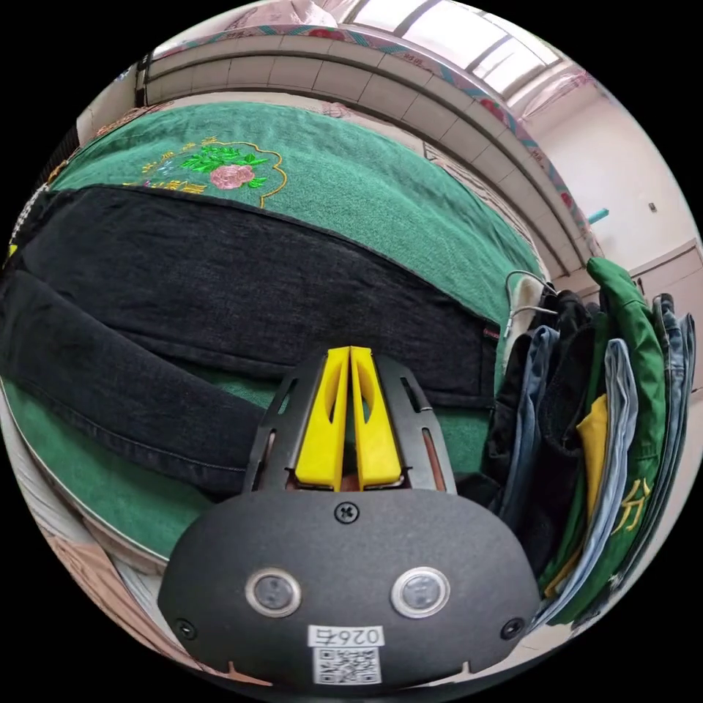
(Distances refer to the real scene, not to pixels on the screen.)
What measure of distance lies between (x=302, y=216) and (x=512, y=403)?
20.24 inches

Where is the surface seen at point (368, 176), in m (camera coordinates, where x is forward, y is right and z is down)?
(0.345, 0.029, -0.390)

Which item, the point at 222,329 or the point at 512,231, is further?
the point at 512,231

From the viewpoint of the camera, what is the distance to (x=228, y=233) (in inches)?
8.73

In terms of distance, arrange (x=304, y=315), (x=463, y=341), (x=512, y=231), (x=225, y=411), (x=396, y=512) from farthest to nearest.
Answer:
(x=512, y=231) > (x=463, y=341) > (x=304, y=315) > (x=225, y=411) > (x=396, y=512)

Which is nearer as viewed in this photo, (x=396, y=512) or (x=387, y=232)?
(x=396, y=512)

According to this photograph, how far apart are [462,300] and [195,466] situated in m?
0.47

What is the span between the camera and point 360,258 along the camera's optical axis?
0.28 m

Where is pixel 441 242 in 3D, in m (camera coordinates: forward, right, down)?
(0.379, 0.182, -0.245)

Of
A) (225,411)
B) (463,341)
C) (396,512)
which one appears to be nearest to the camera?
(396,512)

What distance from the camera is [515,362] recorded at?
0.36 metres

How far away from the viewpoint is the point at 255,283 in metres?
0.23

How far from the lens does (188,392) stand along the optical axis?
159 mm

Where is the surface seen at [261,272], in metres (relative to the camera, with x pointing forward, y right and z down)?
(0.230, -0.118, -0.107)

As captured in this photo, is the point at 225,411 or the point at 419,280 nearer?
the point at 225,411

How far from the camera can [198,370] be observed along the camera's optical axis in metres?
0.19

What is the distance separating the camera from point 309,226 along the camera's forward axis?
0.859 ft

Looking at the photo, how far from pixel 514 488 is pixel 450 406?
0.717 ft

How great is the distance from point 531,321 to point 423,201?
39.2 centimetres

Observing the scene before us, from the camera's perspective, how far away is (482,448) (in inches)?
12.80

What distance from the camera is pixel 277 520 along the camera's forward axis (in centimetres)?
4.3

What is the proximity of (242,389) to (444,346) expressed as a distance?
29.6 cm

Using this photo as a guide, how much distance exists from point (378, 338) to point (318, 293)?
9.7 centimetres
